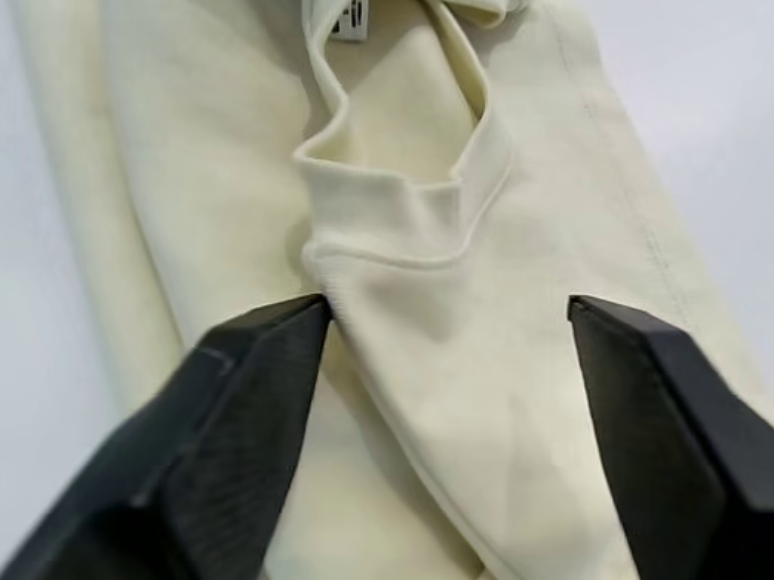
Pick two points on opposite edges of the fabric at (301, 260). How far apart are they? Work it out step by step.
Real size: about 18.8 cm
Opposite edges: (109, 350), (621, 111)
Size in the image = sqrt((621 - 109)^2 + (350 - 111)^2) = 565 px
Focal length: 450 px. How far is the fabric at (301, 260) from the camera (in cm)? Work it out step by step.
Distance = focal length * real size / size in the image = 450 * 18.8 / 565 = 15.0 cm
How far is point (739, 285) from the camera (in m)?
0.176
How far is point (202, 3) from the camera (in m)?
0.129
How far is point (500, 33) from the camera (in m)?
0.176
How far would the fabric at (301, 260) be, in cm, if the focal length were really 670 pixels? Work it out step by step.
Distance = focal length * real size / size in the image = 670 * 18.8 / 565 = 22.3 cm
